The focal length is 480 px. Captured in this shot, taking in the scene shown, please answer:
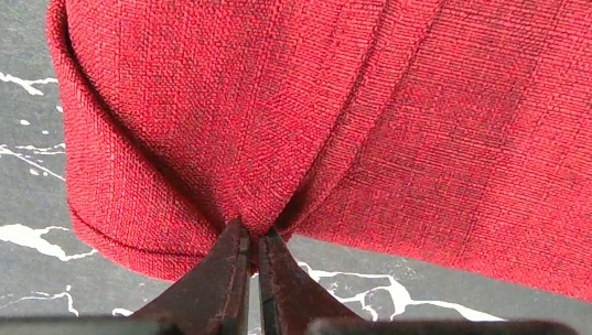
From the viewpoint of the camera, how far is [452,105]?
122mm

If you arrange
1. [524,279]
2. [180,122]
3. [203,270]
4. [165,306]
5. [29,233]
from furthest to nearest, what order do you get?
[29,233] > [524,279] > [180,122] > [203,270] > [165,306]

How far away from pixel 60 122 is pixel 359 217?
0.320ft

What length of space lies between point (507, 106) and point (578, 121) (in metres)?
0.017

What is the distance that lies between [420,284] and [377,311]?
2.0 cm

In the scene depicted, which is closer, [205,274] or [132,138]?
[205,274]

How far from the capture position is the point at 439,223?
5.47 inches

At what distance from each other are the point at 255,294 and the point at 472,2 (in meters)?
0.125

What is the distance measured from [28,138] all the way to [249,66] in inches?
3.35

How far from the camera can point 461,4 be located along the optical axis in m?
0.109

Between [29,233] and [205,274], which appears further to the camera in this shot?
[29,233]

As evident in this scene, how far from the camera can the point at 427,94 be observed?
0.398 feet

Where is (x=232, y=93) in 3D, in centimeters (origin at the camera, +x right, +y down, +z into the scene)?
(-1.6, -1.9, 11.8)

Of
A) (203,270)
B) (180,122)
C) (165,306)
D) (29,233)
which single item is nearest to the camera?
(165,306)

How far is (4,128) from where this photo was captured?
0.148 meters

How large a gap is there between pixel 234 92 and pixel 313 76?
2.0cm

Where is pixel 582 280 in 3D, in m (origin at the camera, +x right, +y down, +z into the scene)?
(0.083, 0.033, 0.143)

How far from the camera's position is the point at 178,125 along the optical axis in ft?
0.401

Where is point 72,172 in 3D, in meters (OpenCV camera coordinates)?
(-0.063, 0.001, 0.129)

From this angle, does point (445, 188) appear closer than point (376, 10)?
No

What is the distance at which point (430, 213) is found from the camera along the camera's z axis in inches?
5.41

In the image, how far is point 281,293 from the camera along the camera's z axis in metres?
0.088

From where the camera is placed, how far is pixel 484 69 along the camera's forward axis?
117mm
